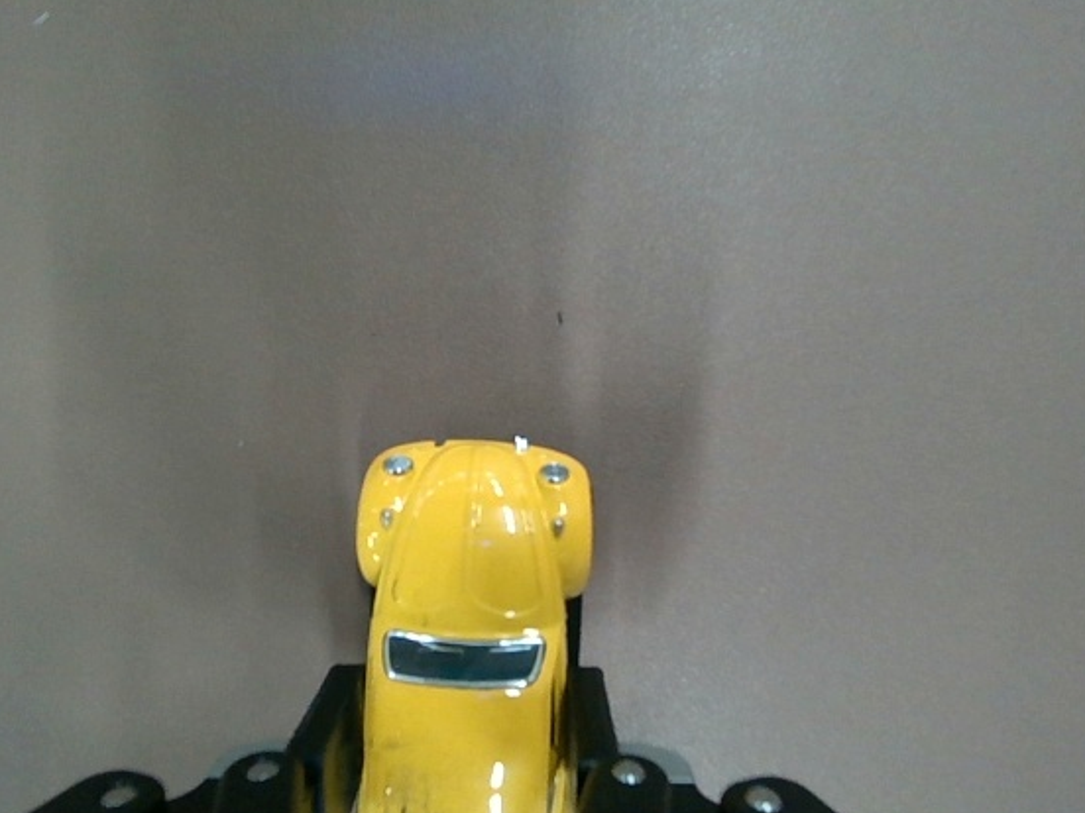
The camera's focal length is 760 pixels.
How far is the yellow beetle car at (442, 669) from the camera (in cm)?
14.5
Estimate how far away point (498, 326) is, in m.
0.165
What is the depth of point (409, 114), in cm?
16.0
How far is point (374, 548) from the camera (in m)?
0.152
